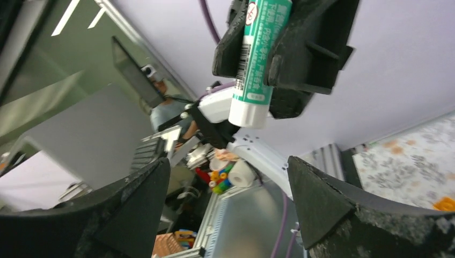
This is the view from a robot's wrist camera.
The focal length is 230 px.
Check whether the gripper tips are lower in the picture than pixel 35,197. nope
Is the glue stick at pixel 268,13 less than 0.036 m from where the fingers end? nope
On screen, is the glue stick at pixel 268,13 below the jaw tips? nope
